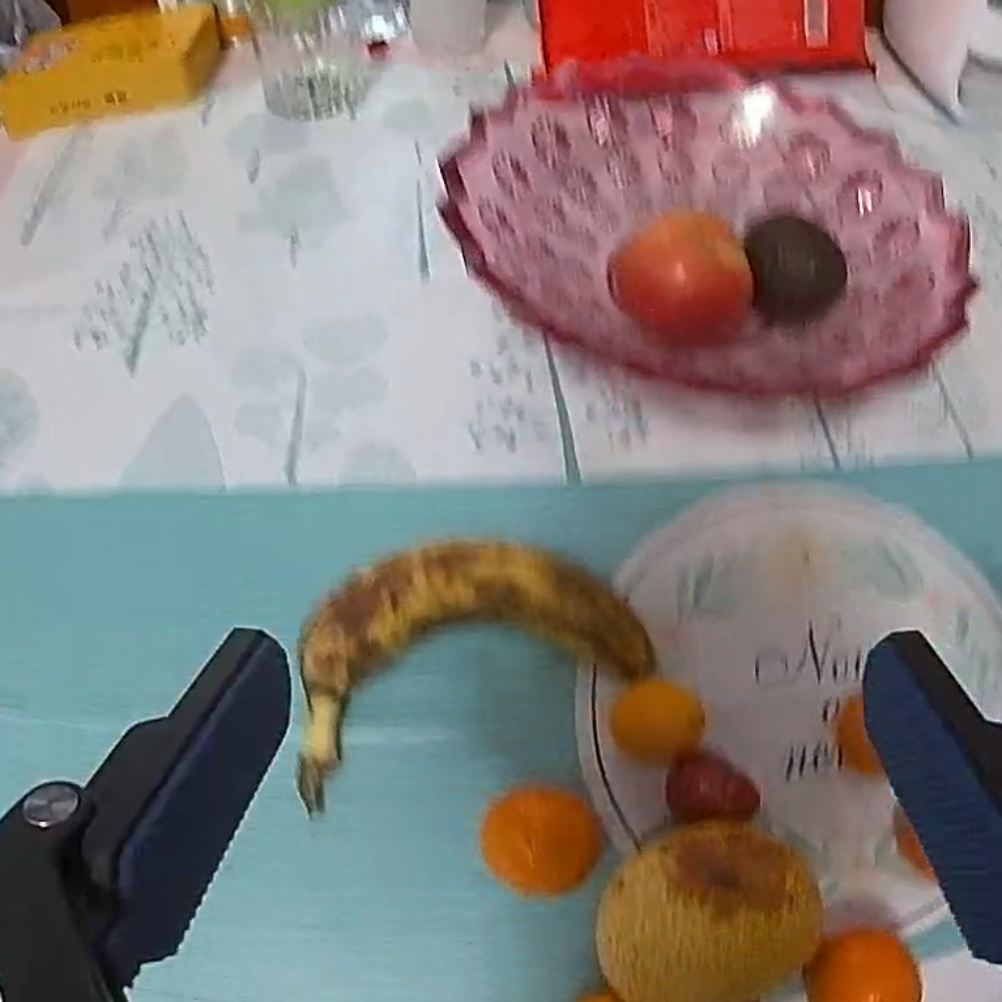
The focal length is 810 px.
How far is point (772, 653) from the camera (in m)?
0.32
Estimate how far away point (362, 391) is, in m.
0.39
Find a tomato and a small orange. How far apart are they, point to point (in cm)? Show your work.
Tomato: at (683, 280), depth ≈ 36.5 cm
Small orange: at (865, 988), depth ≈ 20.2 cm
Gap across the image ≈ 25.4 cm
Depth gap = 36.5 - 20.2 = 16.3 cm
Straight-line distance = √(gap across the image² + depth gap²) = √(25.4² + 16.3²) = 30.2 cm
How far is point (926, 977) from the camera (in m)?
0.23
